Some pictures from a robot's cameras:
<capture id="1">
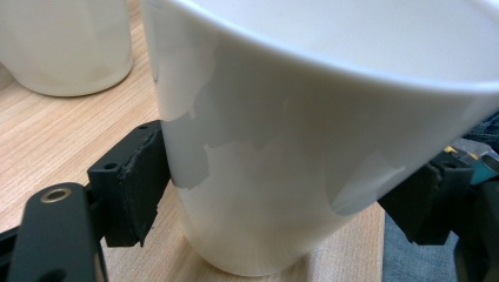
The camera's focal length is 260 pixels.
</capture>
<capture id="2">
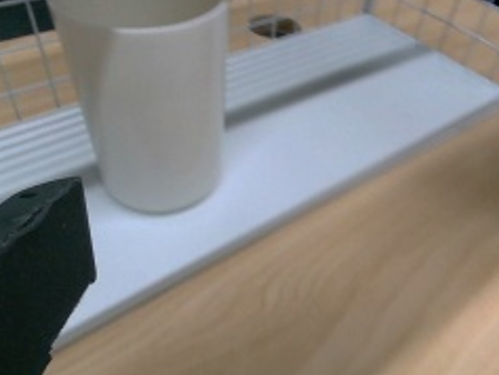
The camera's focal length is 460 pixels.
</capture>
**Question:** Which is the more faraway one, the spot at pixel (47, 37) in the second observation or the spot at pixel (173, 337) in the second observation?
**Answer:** The spot at pixel (47, 37) in the second observation.

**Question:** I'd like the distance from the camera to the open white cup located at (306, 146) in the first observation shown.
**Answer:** 4 centimetres.

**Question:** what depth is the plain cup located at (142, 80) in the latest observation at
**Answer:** 19 centimetres.

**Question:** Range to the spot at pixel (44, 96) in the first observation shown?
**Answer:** 15 centimetres.

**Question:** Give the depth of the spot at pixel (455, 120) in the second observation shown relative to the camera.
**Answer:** 32 centimetres.

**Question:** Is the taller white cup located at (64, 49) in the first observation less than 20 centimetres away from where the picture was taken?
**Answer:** Yes.

